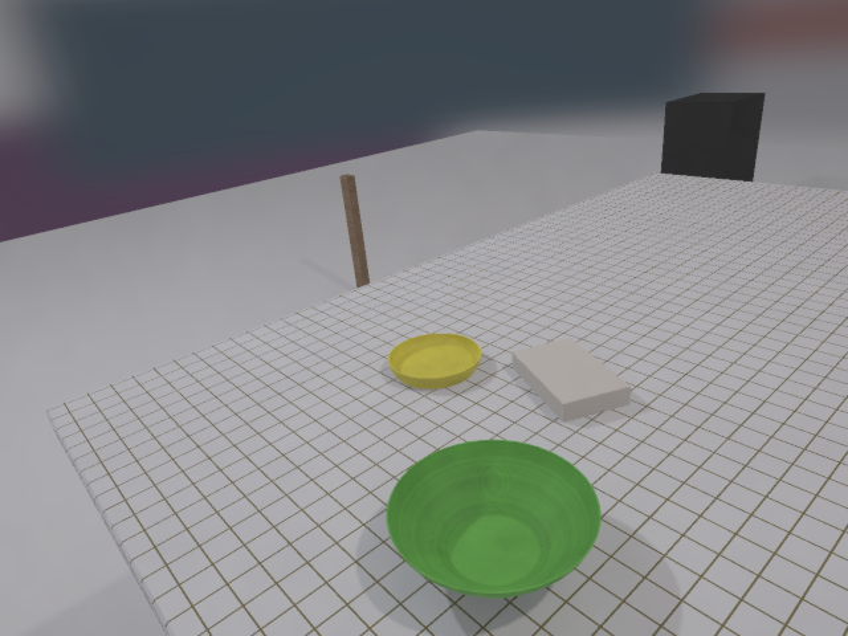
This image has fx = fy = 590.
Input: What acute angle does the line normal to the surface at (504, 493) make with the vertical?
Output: About 39°.
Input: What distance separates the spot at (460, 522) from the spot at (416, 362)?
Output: About 231 millimetres.
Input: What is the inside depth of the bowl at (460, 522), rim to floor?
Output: About 37 millimetres.
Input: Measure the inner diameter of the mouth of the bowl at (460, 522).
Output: About 128 millimetres.
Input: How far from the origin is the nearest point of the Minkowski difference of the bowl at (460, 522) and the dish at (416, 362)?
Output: About 137 millimetres.
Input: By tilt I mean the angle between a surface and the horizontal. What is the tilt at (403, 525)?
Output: About 50°.
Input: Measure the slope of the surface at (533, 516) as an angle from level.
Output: About 38°.
